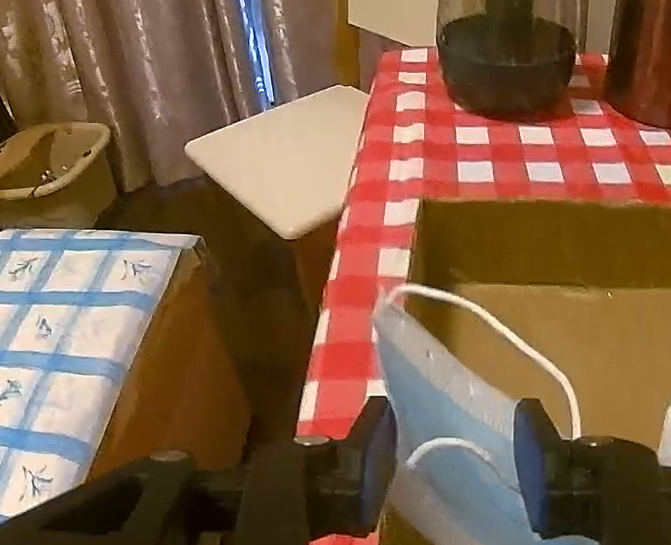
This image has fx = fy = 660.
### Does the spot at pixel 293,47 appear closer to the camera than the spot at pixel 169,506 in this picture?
nope

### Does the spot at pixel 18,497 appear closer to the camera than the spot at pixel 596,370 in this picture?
nope

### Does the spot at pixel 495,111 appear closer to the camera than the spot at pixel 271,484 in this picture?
nope

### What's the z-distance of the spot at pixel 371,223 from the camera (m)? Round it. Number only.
0.45

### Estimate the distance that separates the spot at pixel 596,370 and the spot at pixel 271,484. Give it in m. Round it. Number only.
0.28

